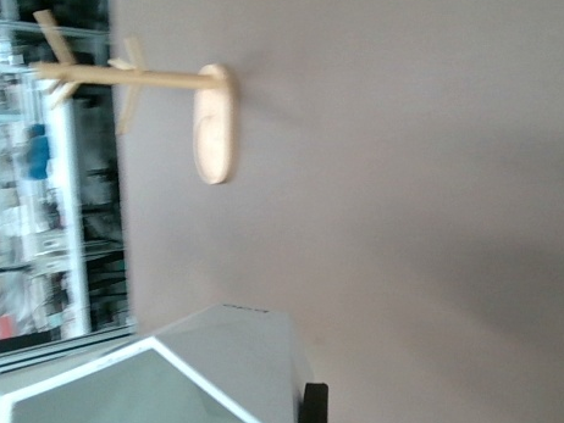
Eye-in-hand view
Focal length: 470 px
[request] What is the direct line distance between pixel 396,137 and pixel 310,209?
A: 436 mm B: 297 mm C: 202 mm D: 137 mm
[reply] C
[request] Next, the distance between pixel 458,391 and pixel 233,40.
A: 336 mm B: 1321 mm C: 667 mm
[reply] C
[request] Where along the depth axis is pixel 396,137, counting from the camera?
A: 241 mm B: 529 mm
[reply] B
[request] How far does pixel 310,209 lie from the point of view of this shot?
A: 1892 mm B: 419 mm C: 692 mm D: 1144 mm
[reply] C
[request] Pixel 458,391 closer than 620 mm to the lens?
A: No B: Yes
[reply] B
